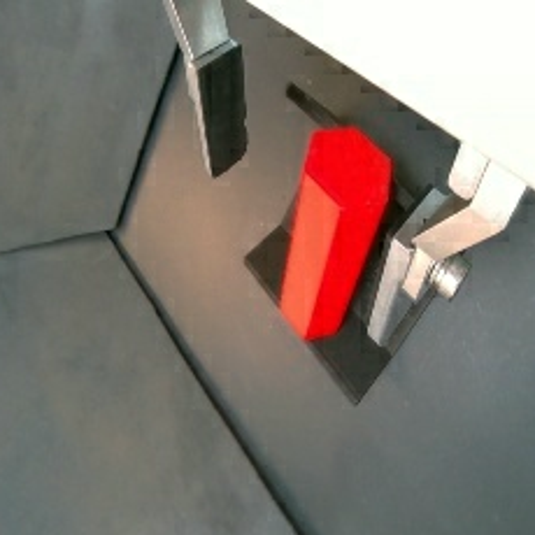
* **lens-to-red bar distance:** 7.2 inches
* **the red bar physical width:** 1.7 inches
